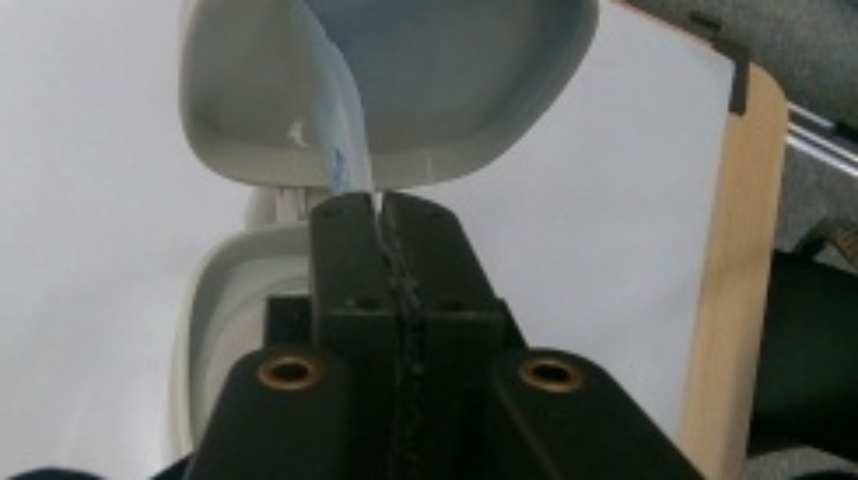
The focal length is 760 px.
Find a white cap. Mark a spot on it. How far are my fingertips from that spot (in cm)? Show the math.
Where the fingertips would meet: pixel (393, 290), depth ≈ 11.2 cm
White cap: pixel (390, 33), depth ≈ 13.9 cm
Ahead = object depth − fingertip depth = 13.9 − 11.2 = 2.7 cm
Right of the fingertips ≈ 0.2 cm
Down from the fingertips ≈ -4.7 cm
Total distance = √(ahead² + right² + down²) = √(2.7² + 0.2² + (-4.7)²) = 5.4 cm
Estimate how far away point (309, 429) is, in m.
0.070
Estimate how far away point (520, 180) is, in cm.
32.6
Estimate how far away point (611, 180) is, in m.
0.336
